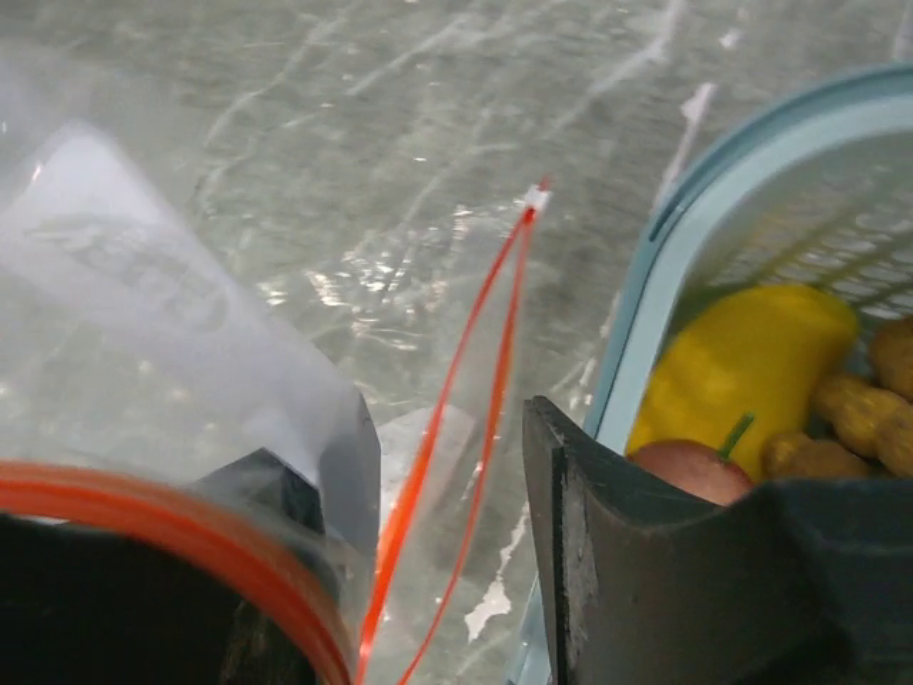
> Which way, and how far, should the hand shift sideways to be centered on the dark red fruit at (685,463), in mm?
79mm right
